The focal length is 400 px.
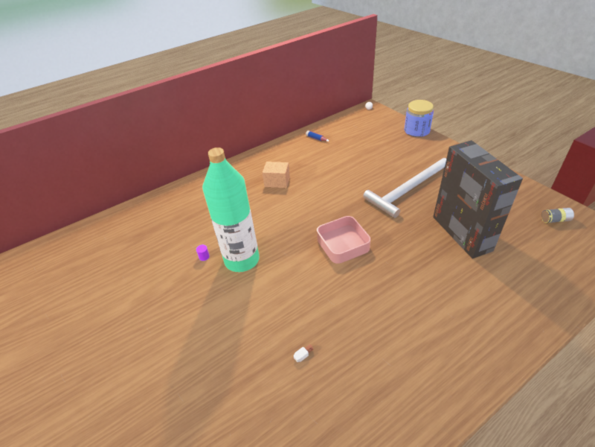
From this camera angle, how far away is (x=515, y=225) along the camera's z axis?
1.003 metres

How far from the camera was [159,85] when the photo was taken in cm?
106.0

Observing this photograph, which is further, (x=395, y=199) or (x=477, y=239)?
(x=395, y=199)

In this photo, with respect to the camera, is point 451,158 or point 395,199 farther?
point 395,199

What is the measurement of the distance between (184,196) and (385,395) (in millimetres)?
782

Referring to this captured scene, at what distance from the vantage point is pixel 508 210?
2.797ft

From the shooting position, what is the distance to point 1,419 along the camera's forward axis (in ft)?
2.399

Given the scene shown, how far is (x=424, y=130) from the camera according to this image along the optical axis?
4.282 feet

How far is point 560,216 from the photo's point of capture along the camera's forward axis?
0.979m

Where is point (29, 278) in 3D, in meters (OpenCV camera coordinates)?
(-0.665, 0.136, 0.981)

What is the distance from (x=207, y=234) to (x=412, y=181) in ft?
1.929

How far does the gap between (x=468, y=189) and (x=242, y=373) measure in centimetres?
61.5

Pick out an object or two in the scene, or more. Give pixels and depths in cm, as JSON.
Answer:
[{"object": "plug", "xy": [303, 353], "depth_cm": 77.3}, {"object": "bottle", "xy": [230, 213], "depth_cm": 82.3}, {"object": "box", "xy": [276, 174], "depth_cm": 114.6}, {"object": "tray", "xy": [343, 239], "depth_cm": 100.3}]

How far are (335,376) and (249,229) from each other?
35.5 cm

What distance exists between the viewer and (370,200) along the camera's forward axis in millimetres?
1085

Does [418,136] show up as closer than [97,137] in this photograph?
No

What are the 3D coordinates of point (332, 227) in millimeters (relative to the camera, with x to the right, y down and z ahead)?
(89, 11, 1022)

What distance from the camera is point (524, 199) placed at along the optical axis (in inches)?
42.17
